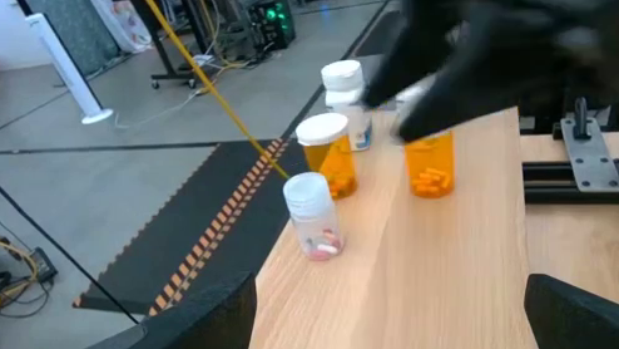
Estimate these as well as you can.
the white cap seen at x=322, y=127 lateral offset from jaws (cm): 3.6 to the left
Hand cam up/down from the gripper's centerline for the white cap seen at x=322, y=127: up
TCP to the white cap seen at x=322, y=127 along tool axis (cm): 25.0
